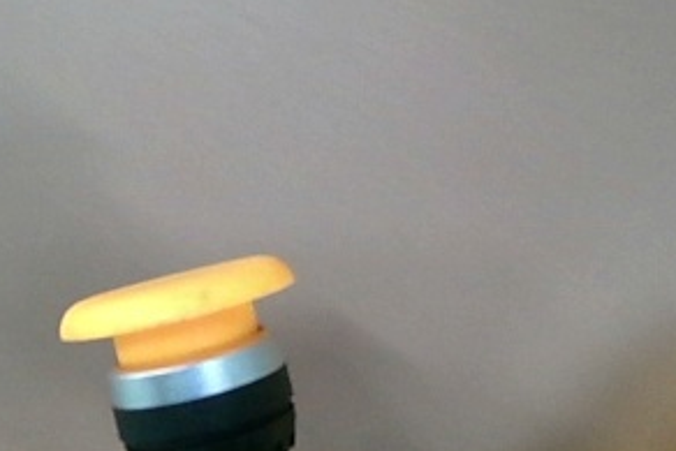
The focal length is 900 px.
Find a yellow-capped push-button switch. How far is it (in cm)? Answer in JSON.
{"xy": [186, 315], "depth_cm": 13.8}
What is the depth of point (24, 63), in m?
0.223
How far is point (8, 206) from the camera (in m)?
0.225
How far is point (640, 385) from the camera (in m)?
0.226
